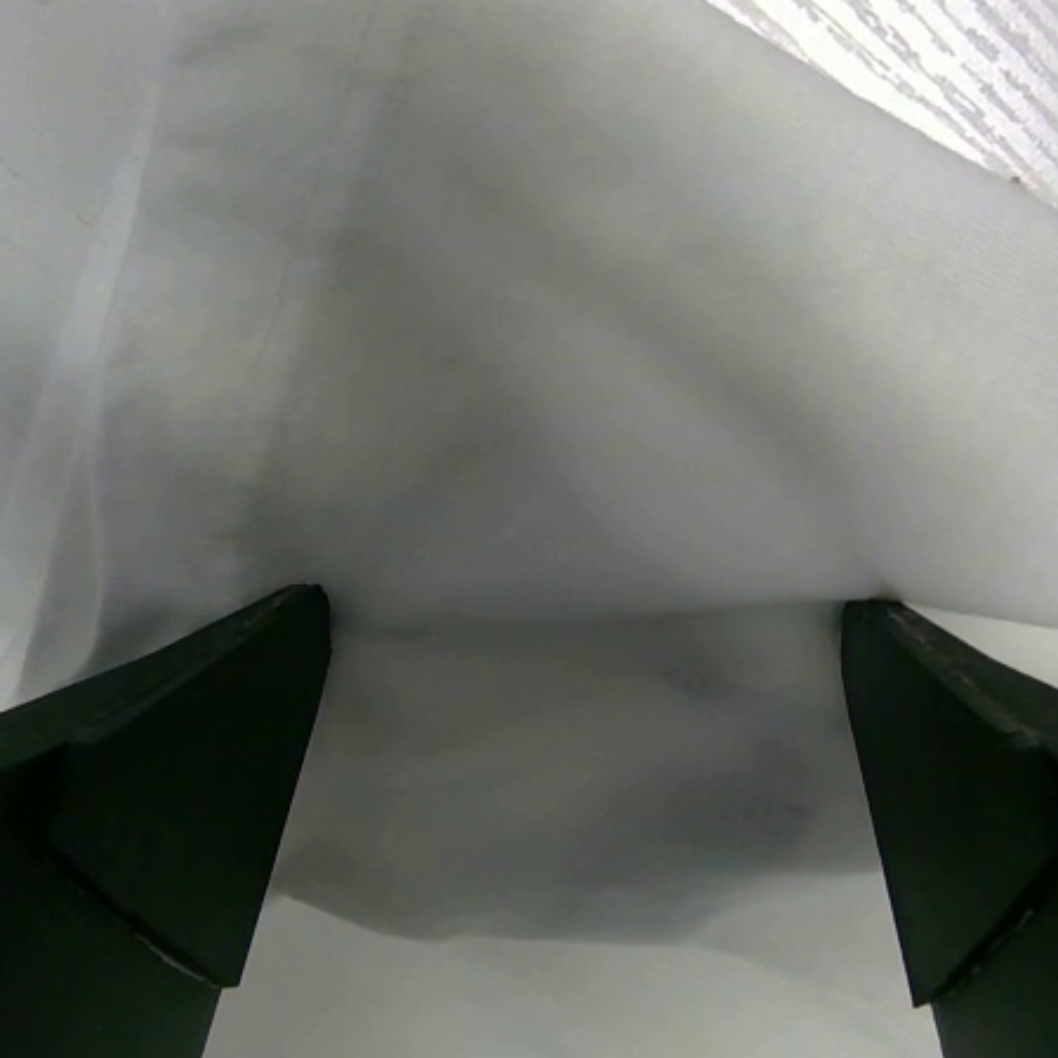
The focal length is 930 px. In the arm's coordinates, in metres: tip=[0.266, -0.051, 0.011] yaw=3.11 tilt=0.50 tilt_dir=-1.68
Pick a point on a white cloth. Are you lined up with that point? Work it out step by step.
White cloth: pixel (526, 316)
Spot straight below the gripper: (578, 607)
Error right in the picture ≈ -0.006 m
Error up in the picture ≈ 0.048 m
Picture right, in the arm's axes = (cos(yaw), sin(yaw)) = (cos(3.11), sin(3.11)) = (-1.000, 0.032)
Picture up, in the arm's axes = (-sin(yaw), cos(yaw)) = (-0.032, -1.000)
Move = error right × picture right + error up × picture up = -0.006 × (-1.000, 0.032) + 0.048 × (-0.032, -1.000) = (0.004, -0.048) m
Target = tip + move = (0.266, -0.051) + (0.004, -0.048) = (0.270, -0.099) m
Length of the move = √(0.004² + (-0.048)²) = 0.048 m
Lined up (within 0.02 m)? 0.048 ≥ 0.02, so no
